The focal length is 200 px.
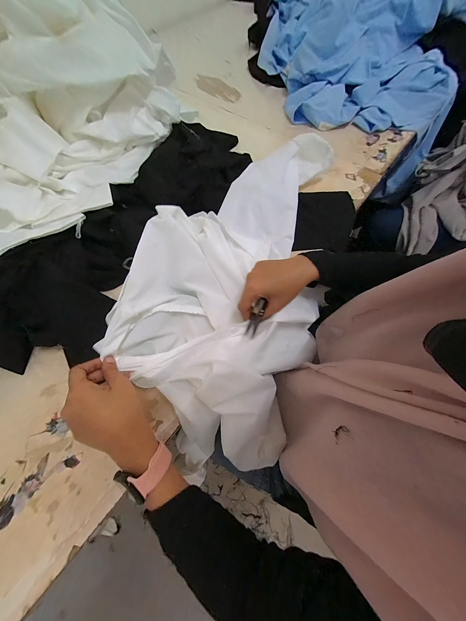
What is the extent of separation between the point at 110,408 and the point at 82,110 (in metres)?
0.596

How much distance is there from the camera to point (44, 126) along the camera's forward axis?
43.1cm

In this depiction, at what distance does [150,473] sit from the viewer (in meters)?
0.220

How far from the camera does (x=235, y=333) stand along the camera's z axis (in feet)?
1.128

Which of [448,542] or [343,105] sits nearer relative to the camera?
[448,542]

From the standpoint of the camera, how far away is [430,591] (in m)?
0.108

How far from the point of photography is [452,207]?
2.138ft

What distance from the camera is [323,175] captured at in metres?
0.511

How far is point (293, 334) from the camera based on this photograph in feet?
1.147

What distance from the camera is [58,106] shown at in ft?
1.448

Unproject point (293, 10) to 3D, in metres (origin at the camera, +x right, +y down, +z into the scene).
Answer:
(0.196, -0.967, 0.650)

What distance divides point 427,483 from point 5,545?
1.574 ft

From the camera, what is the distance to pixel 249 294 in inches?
11.48

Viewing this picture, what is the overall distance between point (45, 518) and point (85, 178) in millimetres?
609

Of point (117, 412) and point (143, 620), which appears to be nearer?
point (117, 412)

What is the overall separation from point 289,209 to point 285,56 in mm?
653

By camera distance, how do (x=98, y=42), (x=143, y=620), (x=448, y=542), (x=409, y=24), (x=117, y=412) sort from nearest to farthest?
(x=448, y=542), (x=117, y=412), (x=98, y=42), (x=143, y=620), (x=409, y=24)

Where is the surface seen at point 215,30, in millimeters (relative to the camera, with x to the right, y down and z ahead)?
(-70, -1095, 789)

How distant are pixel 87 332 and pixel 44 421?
149mm

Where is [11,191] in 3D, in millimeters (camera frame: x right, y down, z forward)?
(-438, -235, 398)

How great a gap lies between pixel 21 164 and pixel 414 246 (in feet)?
3.618

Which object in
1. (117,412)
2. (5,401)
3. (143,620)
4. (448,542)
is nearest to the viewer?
(448,542)

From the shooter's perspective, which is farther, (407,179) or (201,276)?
(407,179)
